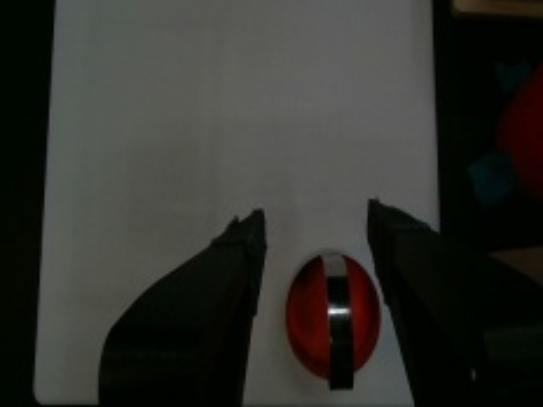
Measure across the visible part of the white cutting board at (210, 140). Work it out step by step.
True size ≈ 26.7 cm
Endpoints: (49, 138), (433, 145)
Apparent size = √((433 − 49)² + (145 − 138)²) = 384 px
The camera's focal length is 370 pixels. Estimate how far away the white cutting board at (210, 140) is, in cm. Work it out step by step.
Distance from the camera = focal length × true size ÷ apparent size = 370 × 26.7 ÷ 384 = 25.7 cm
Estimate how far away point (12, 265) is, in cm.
24.5
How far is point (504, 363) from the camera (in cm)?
7.0
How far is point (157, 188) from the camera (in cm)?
25.0
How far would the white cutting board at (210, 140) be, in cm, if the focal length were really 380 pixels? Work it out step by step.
Distance from the camera = focal length × true size ÷ apparent size = 380 × 26.7 ÷ 384 = 26.4 cm
